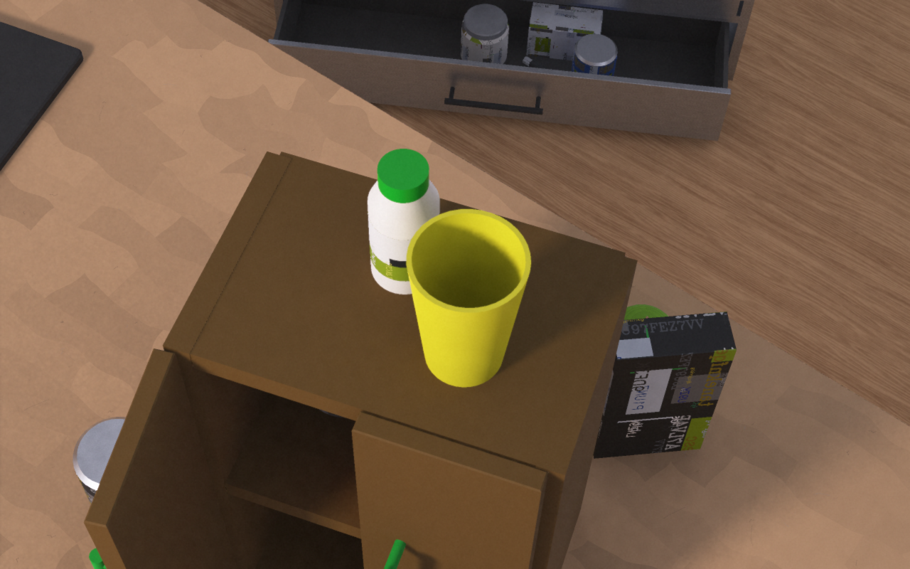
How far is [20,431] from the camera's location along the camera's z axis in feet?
4.15

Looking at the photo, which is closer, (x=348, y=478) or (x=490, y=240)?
(x=490, y=240)

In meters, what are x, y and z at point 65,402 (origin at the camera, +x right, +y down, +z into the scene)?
(-0.351, 0.107, 1.282)

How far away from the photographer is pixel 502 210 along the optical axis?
1.41m

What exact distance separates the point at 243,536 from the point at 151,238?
382 millimetres

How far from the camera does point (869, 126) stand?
8.268ft

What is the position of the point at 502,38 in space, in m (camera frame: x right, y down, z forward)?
(0.083, -0.431, 2.487)

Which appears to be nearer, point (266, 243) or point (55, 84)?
point (266, 243)

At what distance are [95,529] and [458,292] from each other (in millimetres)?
251

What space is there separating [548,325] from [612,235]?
4.977 ft

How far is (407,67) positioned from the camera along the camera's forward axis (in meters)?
2.41

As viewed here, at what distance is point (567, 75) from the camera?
2383 millimetres

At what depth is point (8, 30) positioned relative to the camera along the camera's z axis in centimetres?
150.8

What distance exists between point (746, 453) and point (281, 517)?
413mm

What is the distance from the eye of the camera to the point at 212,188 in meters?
1.42

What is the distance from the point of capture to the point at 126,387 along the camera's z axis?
1292 mm

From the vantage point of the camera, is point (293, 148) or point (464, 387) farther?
point (293, 148)
